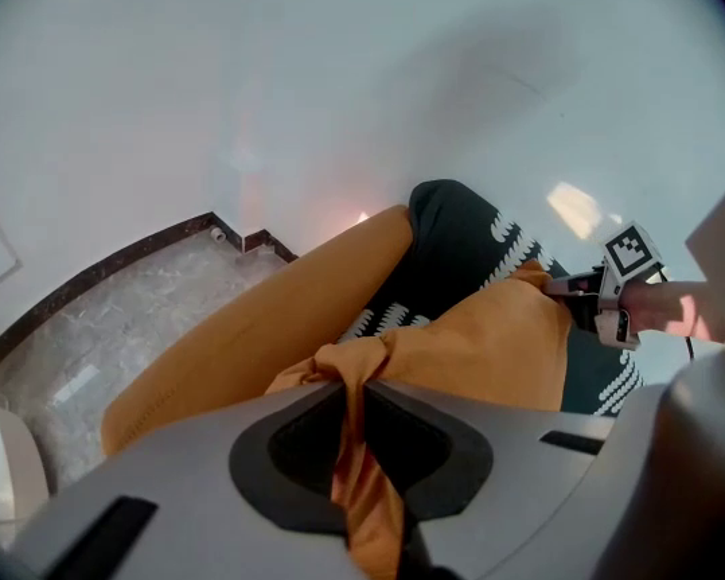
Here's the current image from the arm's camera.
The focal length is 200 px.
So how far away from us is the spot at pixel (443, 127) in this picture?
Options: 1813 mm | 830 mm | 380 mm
380 mm

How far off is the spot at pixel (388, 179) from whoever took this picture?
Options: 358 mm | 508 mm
508 mm

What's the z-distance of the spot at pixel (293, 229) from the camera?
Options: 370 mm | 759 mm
759 mm

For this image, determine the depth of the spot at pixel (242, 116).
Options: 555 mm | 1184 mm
555 mm

